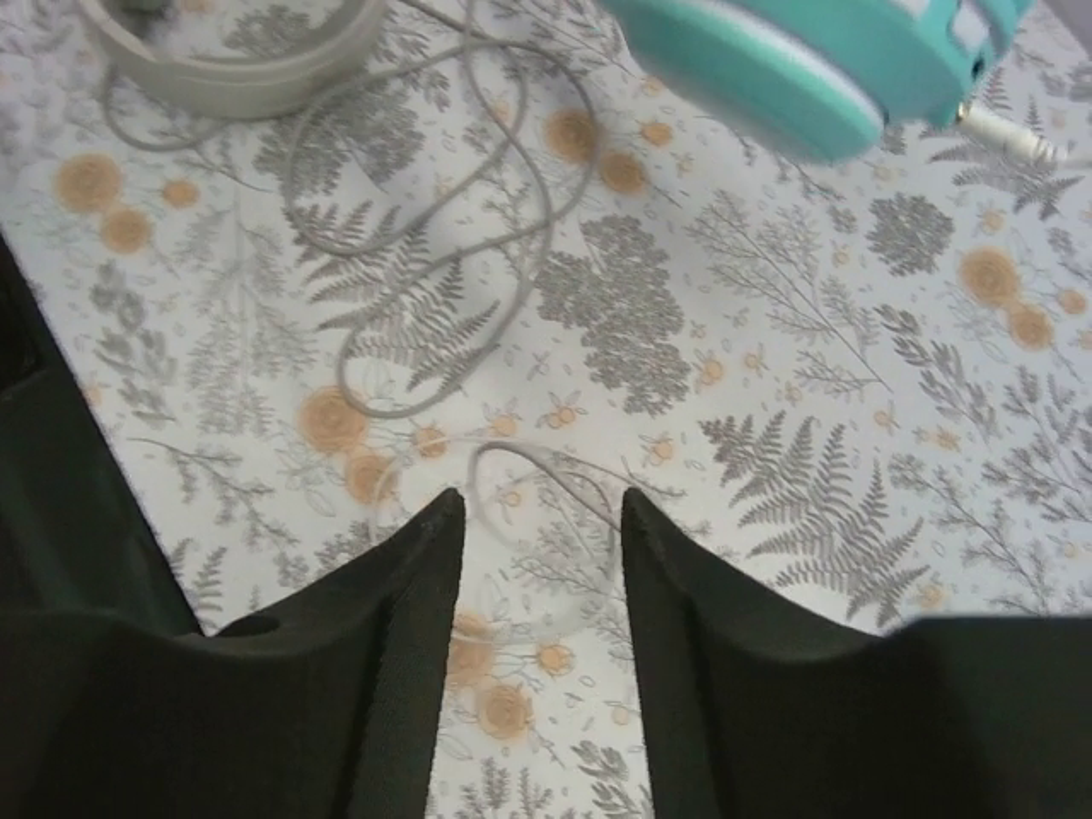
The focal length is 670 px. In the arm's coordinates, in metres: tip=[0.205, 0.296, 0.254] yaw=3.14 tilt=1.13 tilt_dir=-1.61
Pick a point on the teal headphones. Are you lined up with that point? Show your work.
Teal headphones: pixel (806, 75)
Spot straight below the gripper: (519, 556)
Gap right in the picture ≈ 0.052 m
Gap up in the picture ≈ 0.081 m
Picture right, in the arm's axes = (cos(yaw), sin(yaw)) = (cos(3.14), sin(3.14)) = (-1.000, 0.002)
Picture up, in the arm's axes = (-sin(yaw), cos(yaw)) = (-0.002, -1.000)
Move = gap right · picture right + gap up · picture up = 0.052 · (-1.000, 0.002) + 0.081 · (-0.002, -1.000) = (-0.052, -0.081) m
New position = tip + move = (0.205, 0.296) + (-0.052, -0.081) = (0.153, 0.215) m
Distance to move = √((-0.052)² + (-0.081)²) = 0.096 m
Lined up (within 0.02 m)? 0.096 ≥ 0.02, so no
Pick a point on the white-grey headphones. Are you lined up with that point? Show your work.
White-grey headphones: pixel (210, 86)
Spot straight below the gripper: (519, 556)
Gap right in the picture ≈ -0.180 m
Gap up in the picture ≈ 0.262 m
Picture right, in the arm's axes = (cos(yaw), sin(yaw)) = (cos(3.14), sin(3.14)) = (-1.000, 0.002)
Picture up, in the arm's axes = (-sin(yaw), cos(yaw)) = (-0.002, -1.000)
Move = gap right · picture right + gap up · picture up = -0.180 · (-1.000, 0.002) + 0.262 · (-0.002, -1.000) = (0.179, -0.262) m
New position = tip + move = (0.205, 0.296) + (0.179, -0.262) = (0.384, 0.034) m
Distance to move = √(0.179² + (-0.262)²) = 0.317 m
Lined up (within 0.02 m)? 0.317 ≥ 0.02, so no
